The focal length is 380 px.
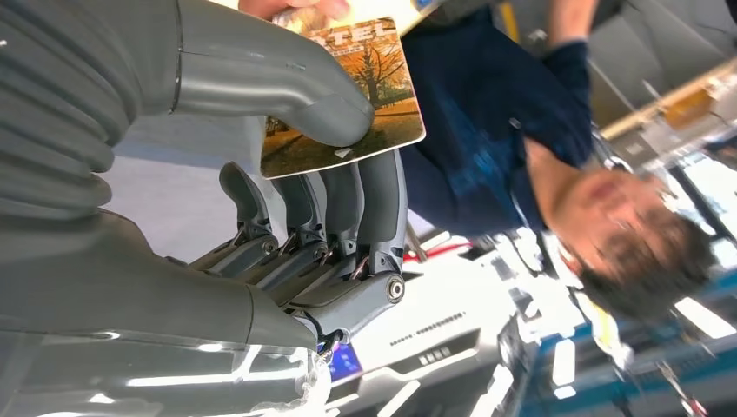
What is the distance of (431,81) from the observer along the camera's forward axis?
612mm

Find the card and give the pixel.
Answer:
(395, 102)

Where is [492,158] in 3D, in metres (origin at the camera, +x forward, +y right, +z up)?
(0.588, 0.197, 0.087)

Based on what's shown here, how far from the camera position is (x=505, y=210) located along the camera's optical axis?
1.906 feet

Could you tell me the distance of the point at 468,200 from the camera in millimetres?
580

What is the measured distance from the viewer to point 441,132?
23.20 inches

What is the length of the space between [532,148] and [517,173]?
47 millimetres

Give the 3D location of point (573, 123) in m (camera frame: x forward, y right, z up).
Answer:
(0.592, 0.328, 0.143)

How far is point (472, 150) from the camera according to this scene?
1.922ft

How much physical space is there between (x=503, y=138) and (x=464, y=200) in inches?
4.66

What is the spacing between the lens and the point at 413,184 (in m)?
0.571

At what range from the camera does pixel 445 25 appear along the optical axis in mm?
633

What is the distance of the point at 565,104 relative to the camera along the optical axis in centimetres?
59.9
